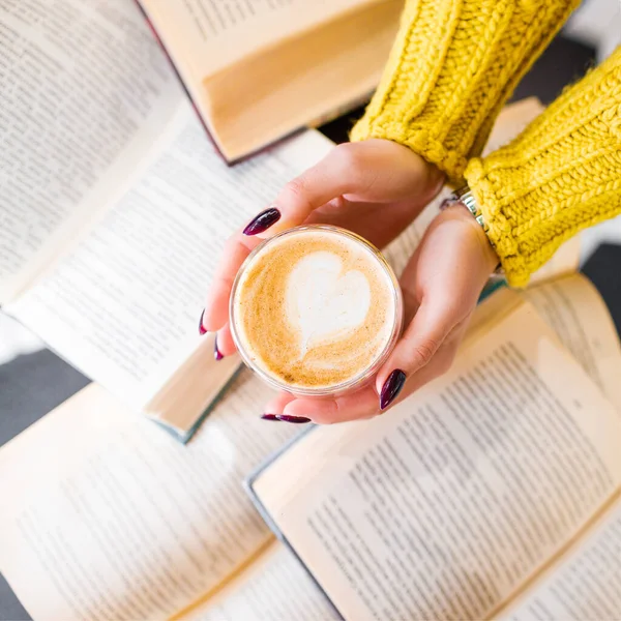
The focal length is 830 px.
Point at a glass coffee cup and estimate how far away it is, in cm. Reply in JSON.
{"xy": [316, 312], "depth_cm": 41.2}
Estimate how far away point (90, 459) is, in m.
0.498
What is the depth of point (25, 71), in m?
0.490
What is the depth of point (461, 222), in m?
0.455
